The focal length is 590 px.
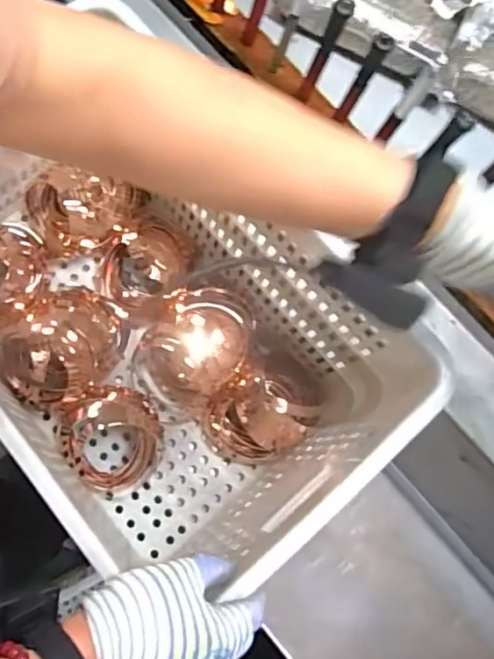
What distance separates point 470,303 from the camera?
26.50 inches

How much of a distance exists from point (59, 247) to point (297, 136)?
486 mm

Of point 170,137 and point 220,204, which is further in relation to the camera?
point 220,204

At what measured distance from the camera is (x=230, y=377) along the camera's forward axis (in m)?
0.727

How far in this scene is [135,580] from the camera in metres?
0.431

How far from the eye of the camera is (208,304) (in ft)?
2.364

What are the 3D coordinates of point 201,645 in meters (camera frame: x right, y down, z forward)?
(-0.037, 0.225, 0.418)

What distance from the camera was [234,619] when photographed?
0.443 meters

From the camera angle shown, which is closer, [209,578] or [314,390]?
[209,578]

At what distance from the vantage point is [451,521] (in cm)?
76.9

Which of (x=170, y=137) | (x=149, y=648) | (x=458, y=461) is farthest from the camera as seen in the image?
(x=458, y=461)

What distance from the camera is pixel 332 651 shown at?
714mm

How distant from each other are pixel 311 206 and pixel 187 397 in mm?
428

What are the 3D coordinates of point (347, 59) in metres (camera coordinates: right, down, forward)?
(0.112, -0.326, 0.733)

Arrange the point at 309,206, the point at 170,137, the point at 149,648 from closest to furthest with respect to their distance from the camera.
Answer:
1. the point at 170,137
2. the point at 309,206
3. the point at 149,648

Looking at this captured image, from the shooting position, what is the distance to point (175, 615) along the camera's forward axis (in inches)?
16.74

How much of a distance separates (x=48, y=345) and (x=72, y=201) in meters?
0.185

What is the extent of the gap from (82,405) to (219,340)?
0.602ft

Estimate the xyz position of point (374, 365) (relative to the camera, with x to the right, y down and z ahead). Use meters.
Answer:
(0.123, 0.038, 0.634)

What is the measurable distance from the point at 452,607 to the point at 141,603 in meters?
0.490

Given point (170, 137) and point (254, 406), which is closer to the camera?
point (170, 137)

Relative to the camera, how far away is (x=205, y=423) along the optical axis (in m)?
0.747

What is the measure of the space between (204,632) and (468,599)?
46.5cm
